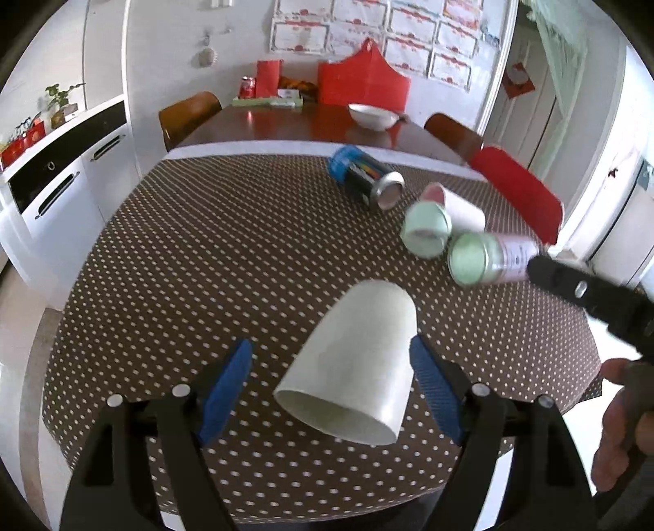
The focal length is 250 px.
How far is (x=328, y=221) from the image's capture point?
328 mm

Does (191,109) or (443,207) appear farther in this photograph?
(191,109)

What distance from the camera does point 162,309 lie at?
0.207 m

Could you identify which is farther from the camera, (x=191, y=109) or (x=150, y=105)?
(x=150, y=105)

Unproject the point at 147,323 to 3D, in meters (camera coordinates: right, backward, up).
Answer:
(-0.175, -0.193, -0.051)

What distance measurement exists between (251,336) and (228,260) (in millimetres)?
97

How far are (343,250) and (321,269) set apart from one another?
4.2 cm

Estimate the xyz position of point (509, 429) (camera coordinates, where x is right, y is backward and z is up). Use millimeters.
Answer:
(60, -54, -53)

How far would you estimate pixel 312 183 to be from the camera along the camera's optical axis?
0.395m

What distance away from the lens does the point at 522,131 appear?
1.461m

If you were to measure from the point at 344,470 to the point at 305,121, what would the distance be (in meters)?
0.813

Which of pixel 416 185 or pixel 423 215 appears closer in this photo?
pixel 423 215

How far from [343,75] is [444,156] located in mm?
615

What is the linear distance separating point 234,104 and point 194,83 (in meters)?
0.429

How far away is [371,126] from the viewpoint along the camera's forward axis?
70.1 cm

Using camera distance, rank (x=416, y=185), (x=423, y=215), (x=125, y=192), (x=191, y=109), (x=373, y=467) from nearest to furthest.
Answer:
(x=373, y=467) < (x=423, y=215) < (x=416, y=185) < (x=191, y=109) < (x=125, y=192)

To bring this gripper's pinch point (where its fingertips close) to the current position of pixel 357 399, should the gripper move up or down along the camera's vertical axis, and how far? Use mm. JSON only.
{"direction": "down", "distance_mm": 31}

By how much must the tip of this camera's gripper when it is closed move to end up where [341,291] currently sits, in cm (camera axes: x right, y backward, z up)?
(1.3, -12.2, 1.5)

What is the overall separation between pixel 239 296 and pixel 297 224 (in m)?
0.129

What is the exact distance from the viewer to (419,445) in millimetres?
154

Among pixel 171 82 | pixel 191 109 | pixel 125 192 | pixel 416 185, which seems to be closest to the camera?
pixel 416 185

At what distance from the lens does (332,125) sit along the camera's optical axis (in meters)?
0.674

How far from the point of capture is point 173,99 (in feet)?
3.019

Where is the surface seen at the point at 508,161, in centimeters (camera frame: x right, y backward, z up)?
(60.9, -62.8, 37.0)

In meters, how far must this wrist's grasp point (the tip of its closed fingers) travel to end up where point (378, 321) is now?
0.044

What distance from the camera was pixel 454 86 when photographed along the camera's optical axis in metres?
1.024

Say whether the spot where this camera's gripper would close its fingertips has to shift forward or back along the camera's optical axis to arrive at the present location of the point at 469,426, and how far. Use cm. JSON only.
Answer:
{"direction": "back", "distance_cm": 7.4}
